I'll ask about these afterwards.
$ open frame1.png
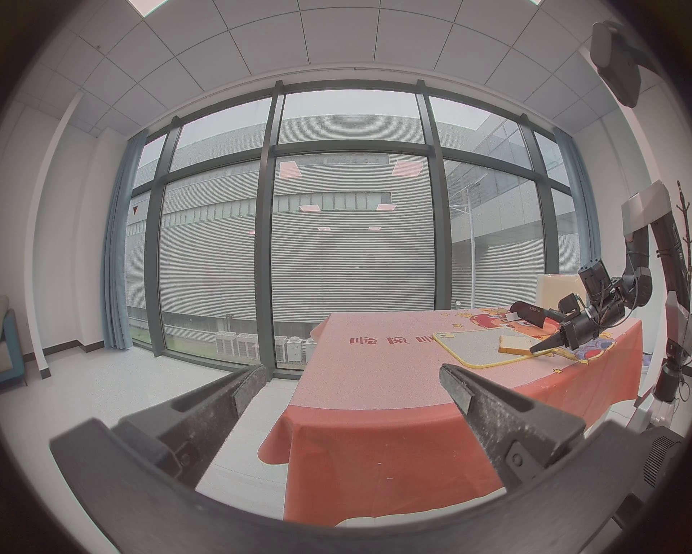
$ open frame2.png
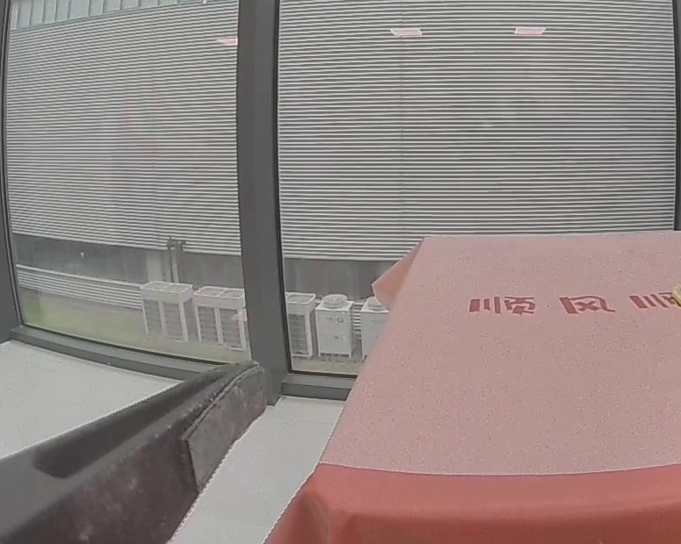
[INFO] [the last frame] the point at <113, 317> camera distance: 2.0 meters
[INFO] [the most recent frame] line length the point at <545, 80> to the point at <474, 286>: 1.1 meters
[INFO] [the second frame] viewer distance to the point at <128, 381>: 1.8 meters
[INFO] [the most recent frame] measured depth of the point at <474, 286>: 0.5 meters
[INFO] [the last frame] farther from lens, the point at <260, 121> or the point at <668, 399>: the point at <260, 121>
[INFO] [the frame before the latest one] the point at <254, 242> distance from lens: 1.4 meters
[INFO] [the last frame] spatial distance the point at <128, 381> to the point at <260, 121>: 1.1 meters
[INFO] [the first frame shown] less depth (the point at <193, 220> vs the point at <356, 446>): the point at <356, 446>
